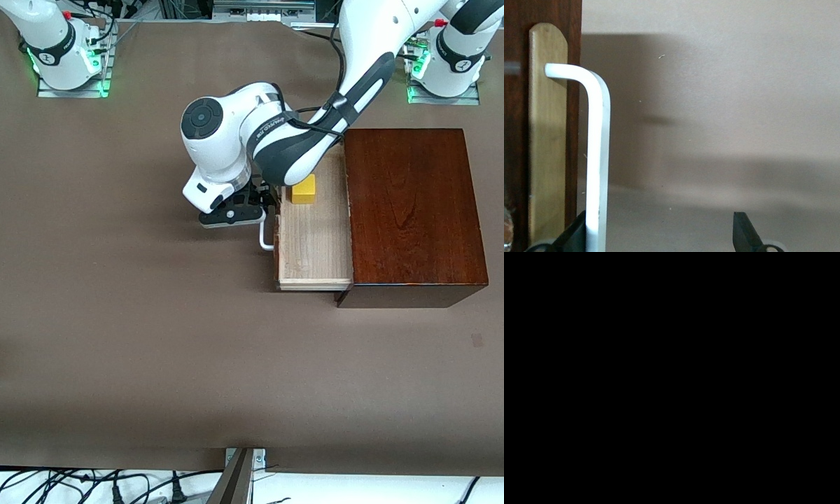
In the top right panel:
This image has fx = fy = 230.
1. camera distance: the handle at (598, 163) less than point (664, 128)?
Yes
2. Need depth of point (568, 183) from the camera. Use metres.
I'd estimate 0.160 metres.
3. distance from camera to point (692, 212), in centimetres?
Depth: 26.7 centimetres.
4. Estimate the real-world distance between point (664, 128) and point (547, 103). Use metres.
They're about 0.146 metres apart.
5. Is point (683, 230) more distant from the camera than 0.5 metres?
No
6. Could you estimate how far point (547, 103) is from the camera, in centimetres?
The depth is 13.4 centimetres.
